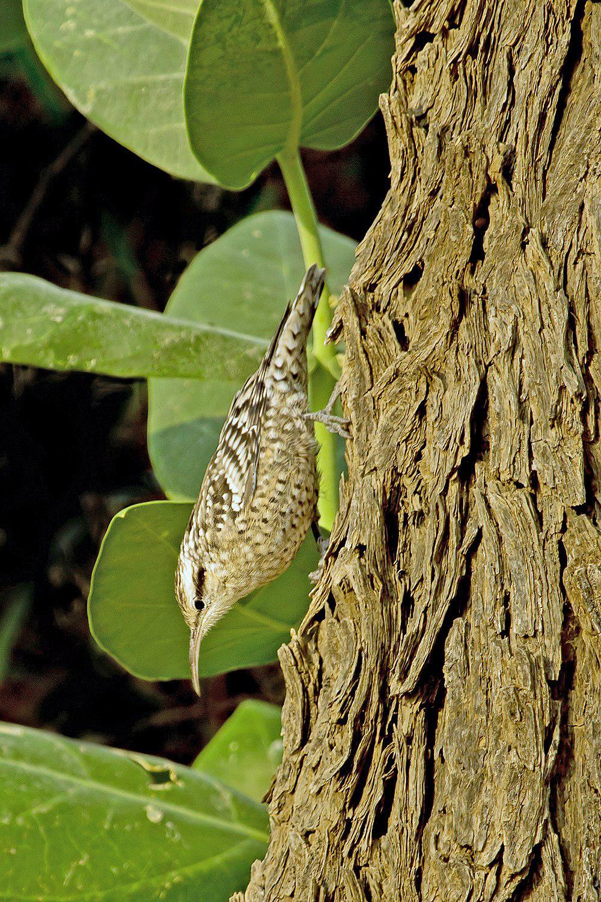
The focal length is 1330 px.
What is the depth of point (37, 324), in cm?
39.7
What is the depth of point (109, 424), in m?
0.675
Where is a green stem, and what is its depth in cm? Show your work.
Pixel: (321, 328)
Edges: (297, 150), (329, 528)
Size in pixels = √((329 - 297)² + (528 - 150)²) = 379 px
True size ≈ 12.2 cm
Distance from the camera = focal length · true size / size in pixels = 1330 · 12.2 / 379 = 42.8 cm
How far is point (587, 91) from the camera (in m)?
0.354
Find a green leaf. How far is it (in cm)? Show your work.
Pixel: (229, 303)
Edges: (158, 479), (288, 214)
Size in pixels = √((288 - 158)² + (479 - 214)²) = 295 px
True size ≈ 11.0 cm
Distance from the camera = focal length · true size / size in pixels = 1330 · 11.0 / 295 = 49.6 cm
